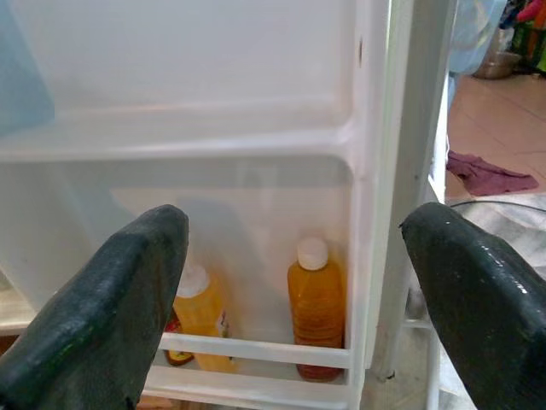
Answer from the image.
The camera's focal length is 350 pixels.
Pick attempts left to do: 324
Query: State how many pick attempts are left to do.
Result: There are 324 pick attempts left to do.
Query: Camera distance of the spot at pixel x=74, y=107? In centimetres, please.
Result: 29.0 cm
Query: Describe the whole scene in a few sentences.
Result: Two dark gripper fingers reach in from the left and right edges, in front of the white inside of an open fridge door. Bottles with white caps stand in the lower door shelf behind a white rail. To the right, a tiled floor is visible with a crumpled dark reddish cloth lying on it.
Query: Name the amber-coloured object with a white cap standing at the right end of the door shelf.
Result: A bottle
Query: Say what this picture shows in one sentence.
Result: It shows a gripper in front of an open fridge door with bottles on its lower shelf and a tiled floor to the right.
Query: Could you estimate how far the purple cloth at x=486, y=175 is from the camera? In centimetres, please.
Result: 120.8 cm
